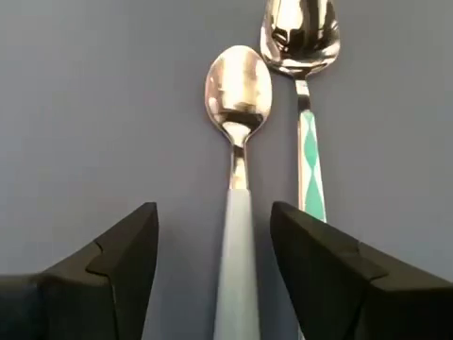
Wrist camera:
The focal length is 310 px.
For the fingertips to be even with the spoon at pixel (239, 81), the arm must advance 4.1 cm.
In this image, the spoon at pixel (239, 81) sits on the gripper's right.
